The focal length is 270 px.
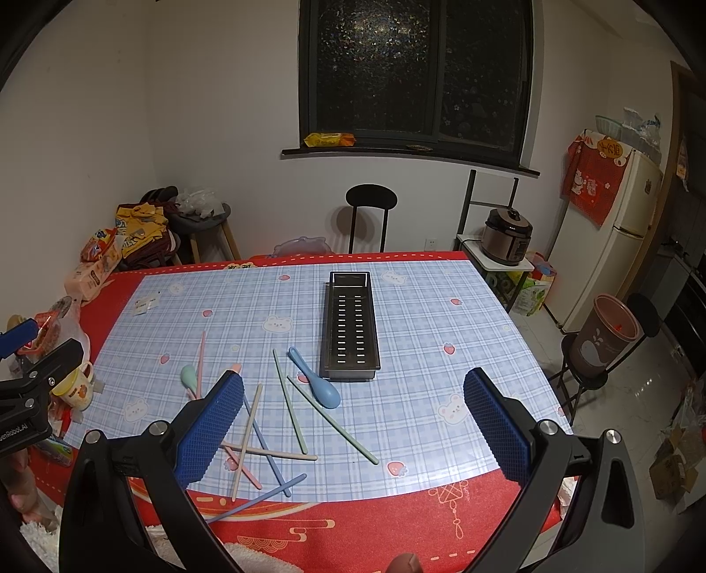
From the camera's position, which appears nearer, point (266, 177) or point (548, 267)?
point (266, 177)

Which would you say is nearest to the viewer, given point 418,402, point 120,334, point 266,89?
point 418,402

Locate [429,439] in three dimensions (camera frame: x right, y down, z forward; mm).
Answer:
(128, 241, 387)

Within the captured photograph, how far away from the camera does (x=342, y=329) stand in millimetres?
578

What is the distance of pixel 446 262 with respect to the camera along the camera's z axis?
78.8 centimetres

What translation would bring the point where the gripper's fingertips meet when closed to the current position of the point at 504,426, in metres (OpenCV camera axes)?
(0.049, 0.007, -0.058)

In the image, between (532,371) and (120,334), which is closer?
(532,371)

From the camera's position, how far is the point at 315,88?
1.101 metres

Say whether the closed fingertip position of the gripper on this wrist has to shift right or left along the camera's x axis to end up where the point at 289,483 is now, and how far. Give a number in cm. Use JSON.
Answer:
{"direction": "left", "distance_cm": 9.3}

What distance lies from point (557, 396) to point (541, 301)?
30.37 inches

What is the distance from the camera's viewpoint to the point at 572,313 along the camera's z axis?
55.94 inches

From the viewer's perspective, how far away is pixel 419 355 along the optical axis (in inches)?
20.68

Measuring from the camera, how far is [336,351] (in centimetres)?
53.0

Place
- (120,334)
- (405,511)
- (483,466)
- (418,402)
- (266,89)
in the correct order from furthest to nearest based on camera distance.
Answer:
(266,89) > (120,334) > (418,402) > (483,466) > (405,511)

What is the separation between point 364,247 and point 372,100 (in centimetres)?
87.0

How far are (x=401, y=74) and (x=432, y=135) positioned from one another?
0.410 meters

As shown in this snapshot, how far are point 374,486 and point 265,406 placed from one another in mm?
229

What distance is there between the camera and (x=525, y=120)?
123.5 centimetres

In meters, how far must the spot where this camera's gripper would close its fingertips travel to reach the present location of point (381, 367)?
0.395

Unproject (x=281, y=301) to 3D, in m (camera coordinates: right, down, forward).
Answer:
(-0.170, 0.019, 0.645)

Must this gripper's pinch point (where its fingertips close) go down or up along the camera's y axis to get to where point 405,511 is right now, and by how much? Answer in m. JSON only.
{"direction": "down", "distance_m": 0.281}

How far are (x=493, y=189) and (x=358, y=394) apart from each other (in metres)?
1.568

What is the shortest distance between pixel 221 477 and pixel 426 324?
514 mm

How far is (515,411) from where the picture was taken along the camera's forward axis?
0.240ft

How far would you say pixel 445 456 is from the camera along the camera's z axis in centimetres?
36.1

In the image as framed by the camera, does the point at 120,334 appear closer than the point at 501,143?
Yes

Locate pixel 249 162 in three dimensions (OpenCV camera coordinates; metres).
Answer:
(-0.529, -0.682, 1.225)
